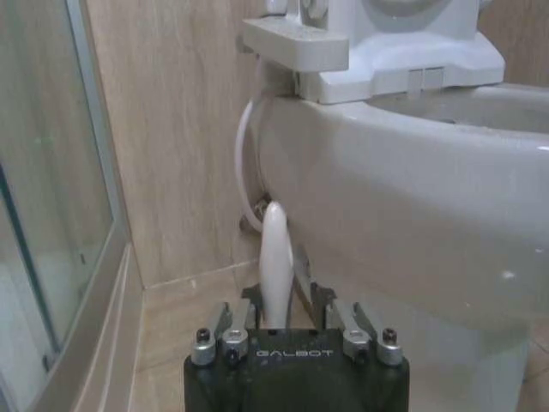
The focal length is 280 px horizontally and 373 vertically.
closer to viewer pixel (400, 78) vs pixel (102, 230) = pixel (400, 78)
pixel (427, 161)-pixel (196, 93) closer to camera = pixel (427, 161)
camera range to pixel (94, 339) = 50cm
pixel (31, 228) vs pixel (27, 306) nearer = pixel (27, 306)
